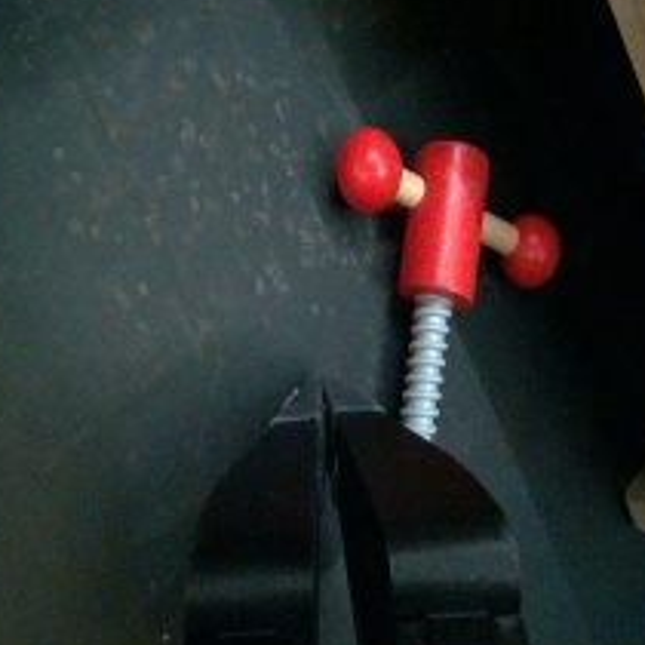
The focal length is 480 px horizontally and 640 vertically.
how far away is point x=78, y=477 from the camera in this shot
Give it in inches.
Approximately 4.4 inches.
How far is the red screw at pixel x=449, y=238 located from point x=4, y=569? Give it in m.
Approximately 0.123 meters.
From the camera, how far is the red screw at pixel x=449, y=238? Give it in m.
Approximately 0.126 meters.
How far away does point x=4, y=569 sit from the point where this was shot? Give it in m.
Approximately 0.105 meters.
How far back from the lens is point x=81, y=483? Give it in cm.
Approximately 11.2 centimeters.
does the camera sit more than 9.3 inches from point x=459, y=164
No.
